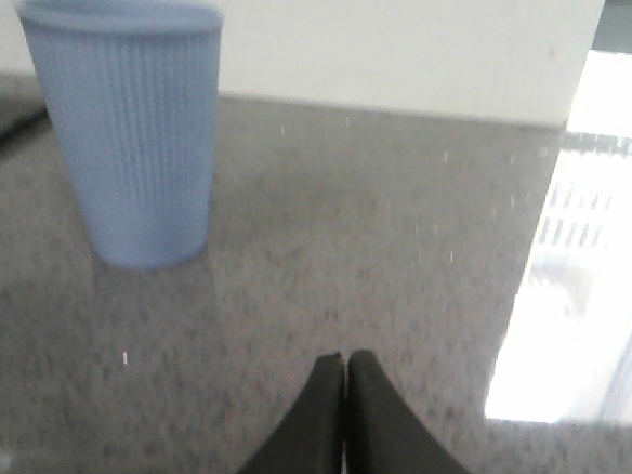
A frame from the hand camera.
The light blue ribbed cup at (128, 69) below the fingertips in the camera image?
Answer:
No.
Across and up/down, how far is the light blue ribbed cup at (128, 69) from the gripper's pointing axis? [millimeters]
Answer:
Move the gripper 85 mm left and 63 mm up.
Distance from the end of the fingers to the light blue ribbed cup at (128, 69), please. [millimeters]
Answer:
Distance is 160 mm.
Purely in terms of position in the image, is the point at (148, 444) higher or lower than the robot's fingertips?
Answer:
In the image, the point at (148, 444) appears lower than the robot's fingertips.
